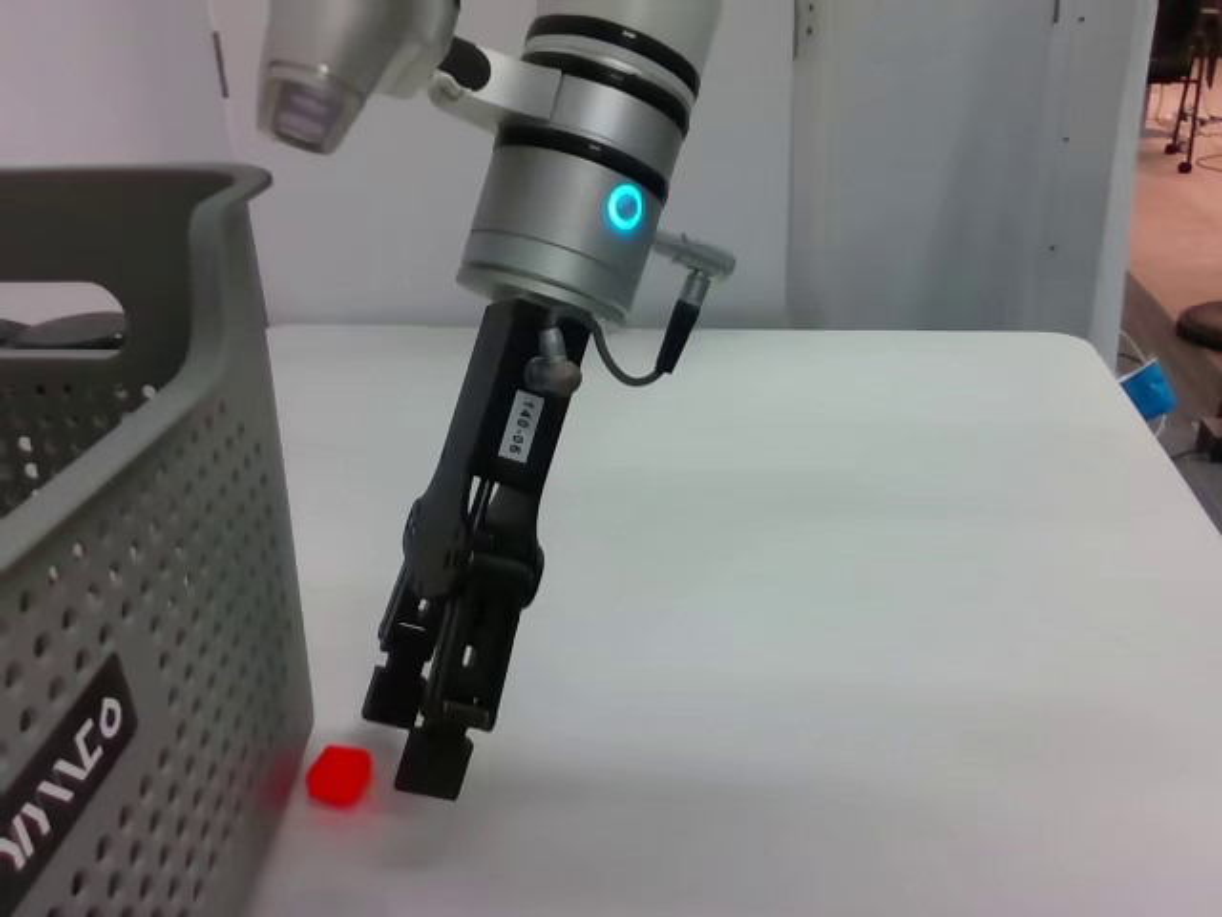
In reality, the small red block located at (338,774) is 2.1 centimetres wide.
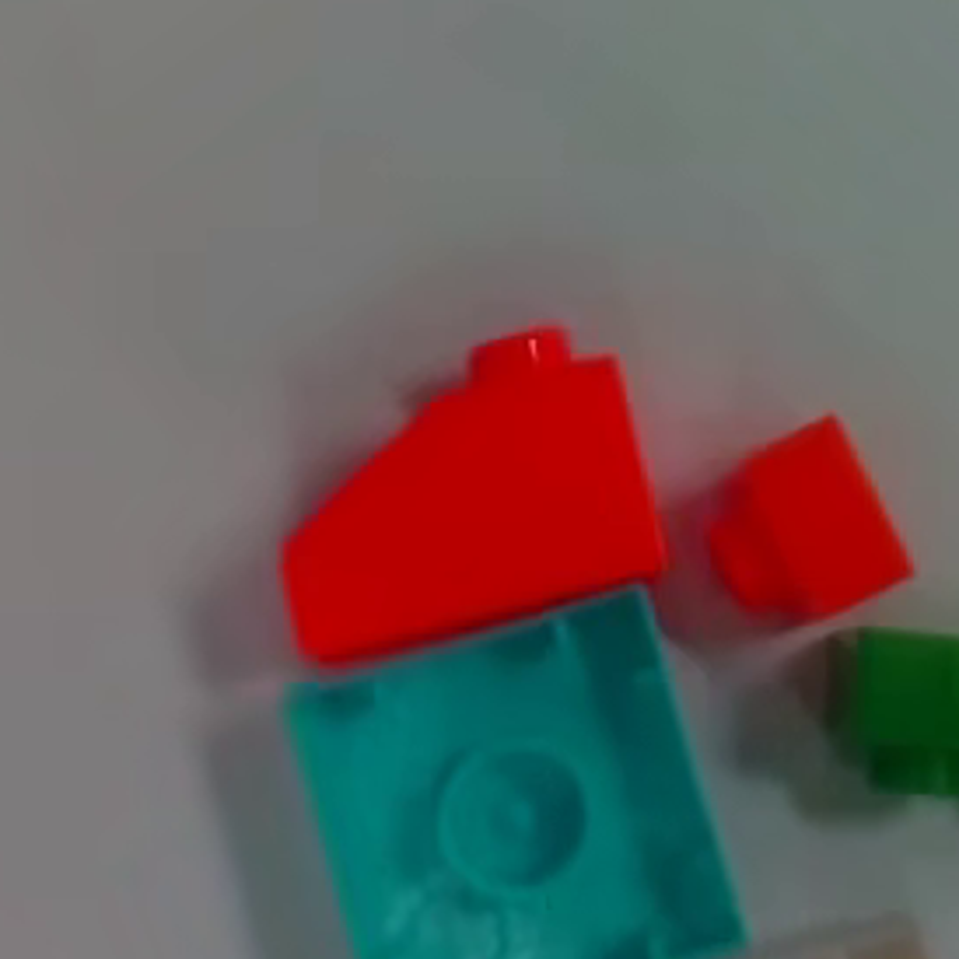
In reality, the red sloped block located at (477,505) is 2.0 centimetres wide.
